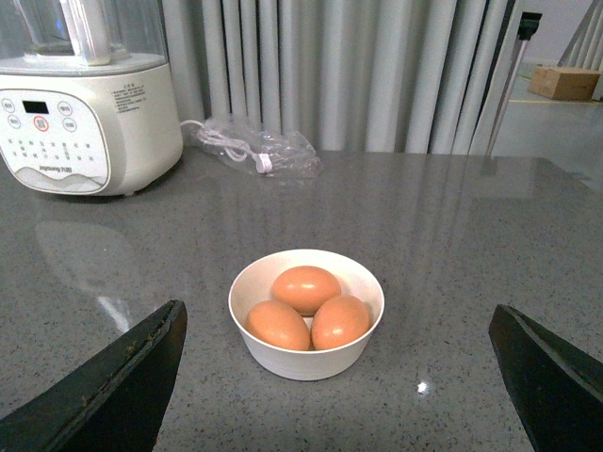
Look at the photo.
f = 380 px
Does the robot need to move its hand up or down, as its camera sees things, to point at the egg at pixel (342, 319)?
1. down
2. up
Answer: 1
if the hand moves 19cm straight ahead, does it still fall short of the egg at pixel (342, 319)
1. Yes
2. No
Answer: 2
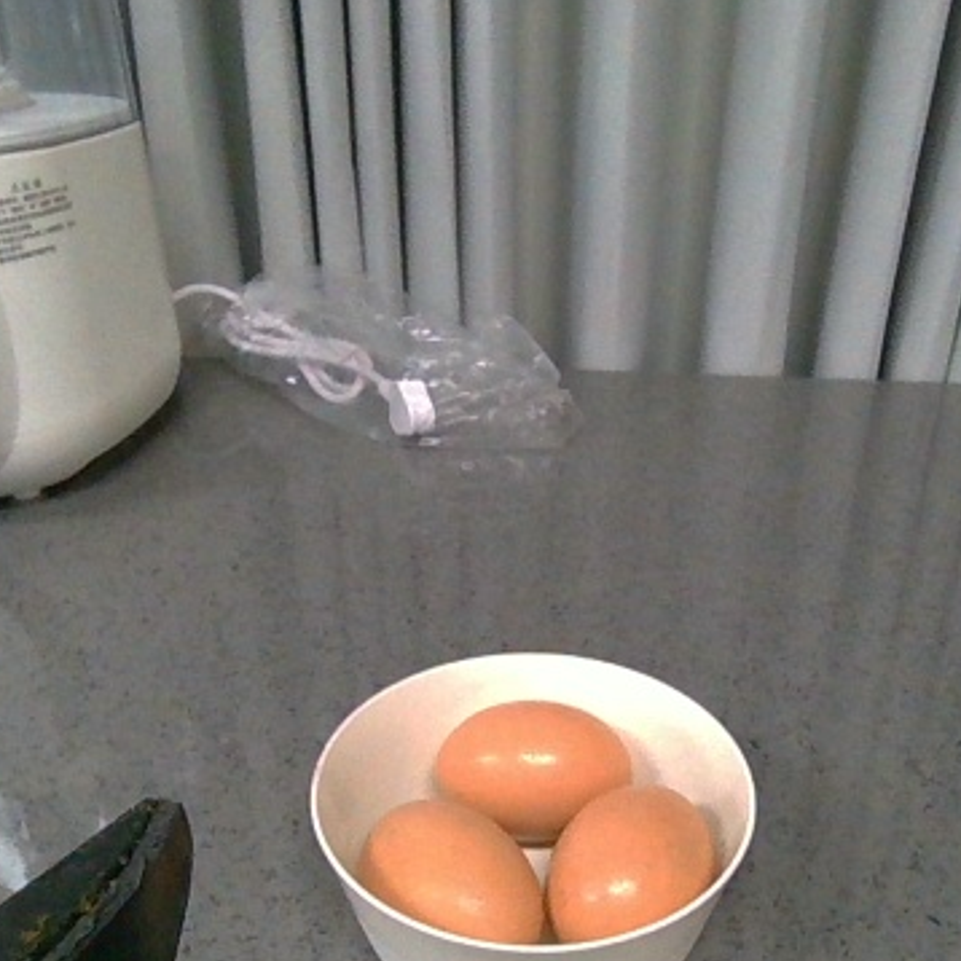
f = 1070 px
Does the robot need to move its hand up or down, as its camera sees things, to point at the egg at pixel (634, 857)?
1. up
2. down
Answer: 2
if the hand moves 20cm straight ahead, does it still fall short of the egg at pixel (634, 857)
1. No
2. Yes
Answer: 1
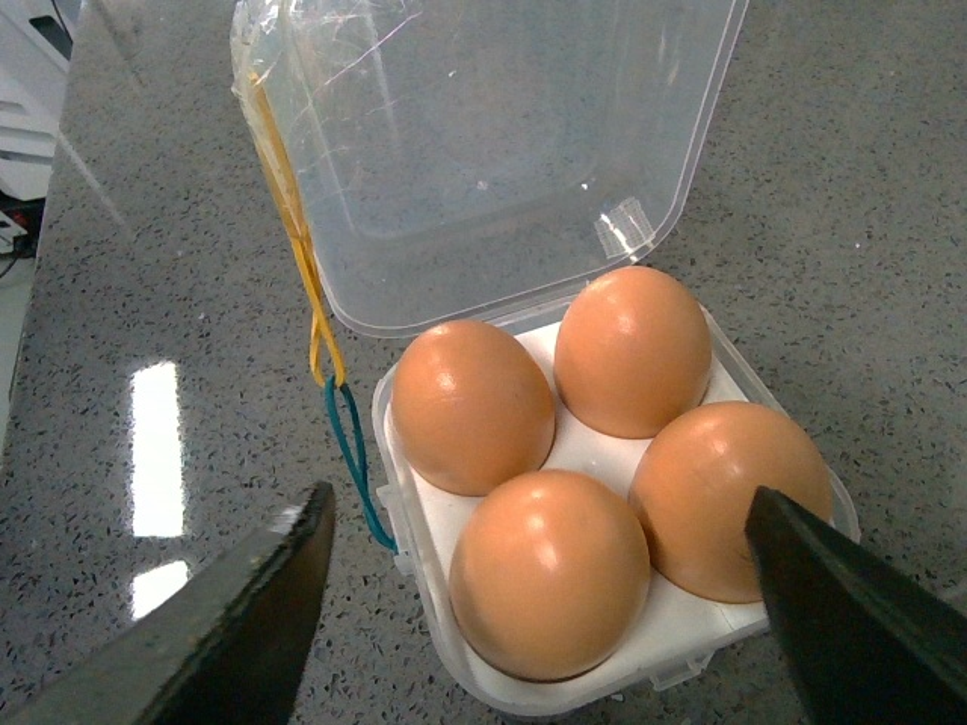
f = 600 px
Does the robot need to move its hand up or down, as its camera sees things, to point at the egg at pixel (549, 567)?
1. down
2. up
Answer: 1
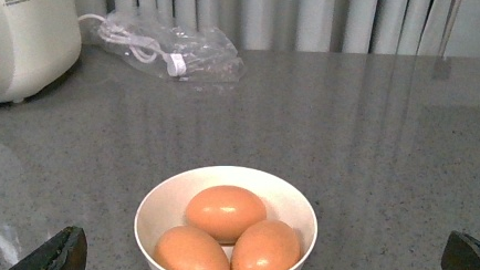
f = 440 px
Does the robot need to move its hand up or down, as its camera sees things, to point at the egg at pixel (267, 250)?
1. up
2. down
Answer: 2
